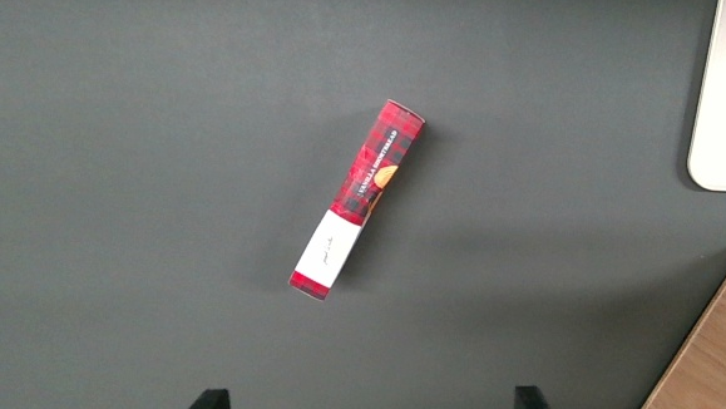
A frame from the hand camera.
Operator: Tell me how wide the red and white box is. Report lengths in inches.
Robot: About 1.5 inches.
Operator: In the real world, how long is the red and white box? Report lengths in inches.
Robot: About 8.4 inches.
